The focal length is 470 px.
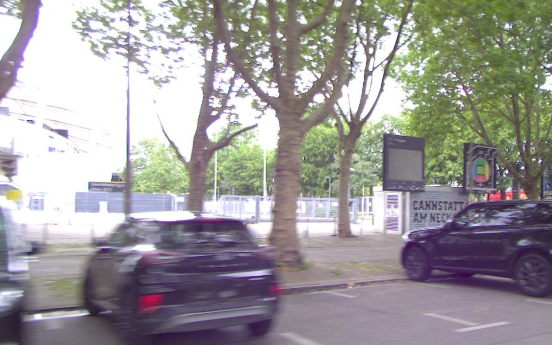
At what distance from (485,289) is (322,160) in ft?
192

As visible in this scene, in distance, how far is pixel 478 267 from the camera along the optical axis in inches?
378

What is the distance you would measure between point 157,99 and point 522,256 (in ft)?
54.4

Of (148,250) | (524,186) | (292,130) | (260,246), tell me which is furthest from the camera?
(524,186)

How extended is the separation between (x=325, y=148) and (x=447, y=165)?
1938 cm

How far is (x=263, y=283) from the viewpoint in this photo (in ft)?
17.6

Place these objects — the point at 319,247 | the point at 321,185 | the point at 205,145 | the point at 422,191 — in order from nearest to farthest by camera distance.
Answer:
the point at 319,247, the point at 205,145, the point at 422,191, the point at 321,185

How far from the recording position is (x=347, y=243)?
1833cm

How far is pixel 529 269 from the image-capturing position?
8.65 metres

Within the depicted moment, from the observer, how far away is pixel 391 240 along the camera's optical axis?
19.3 meters

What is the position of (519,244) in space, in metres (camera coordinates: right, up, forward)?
(4.62, -1.30, 8.72)

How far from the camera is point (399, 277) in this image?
10.9m

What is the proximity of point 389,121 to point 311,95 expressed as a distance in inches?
2102

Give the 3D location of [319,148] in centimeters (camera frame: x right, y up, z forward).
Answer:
(609, 314, 6529)

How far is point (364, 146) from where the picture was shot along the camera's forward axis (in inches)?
2536

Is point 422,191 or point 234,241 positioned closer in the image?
point 234,241

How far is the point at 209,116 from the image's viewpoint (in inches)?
727

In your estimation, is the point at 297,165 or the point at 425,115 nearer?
the point at 297,165

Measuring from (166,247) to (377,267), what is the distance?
8.31m

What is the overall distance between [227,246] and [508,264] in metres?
6.43

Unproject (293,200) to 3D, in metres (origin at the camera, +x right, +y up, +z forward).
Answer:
(0.43, -0.67, 11.72)

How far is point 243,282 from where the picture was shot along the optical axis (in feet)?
17.0

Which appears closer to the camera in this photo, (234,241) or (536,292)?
(234,241)
